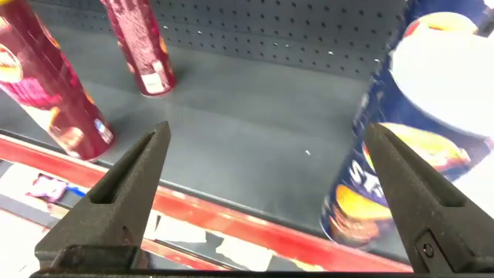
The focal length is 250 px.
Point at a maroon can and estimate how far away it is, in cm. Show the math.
Location: (133, 19)
Opposite edges: (123, 50), (160, 36)
Size in the image = √((160 − 123)² + (50 − 36)²) = 40 px
True size ≈ 5.4 cm
Distance from the camera = focal length × true size ÷ size in the image = 250 × 5.4 ÷ 40 = 33.8 cm
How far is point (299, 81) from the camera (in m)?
0.446
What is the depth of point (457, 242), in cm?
6.8
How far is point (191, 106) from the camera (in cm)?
40.5
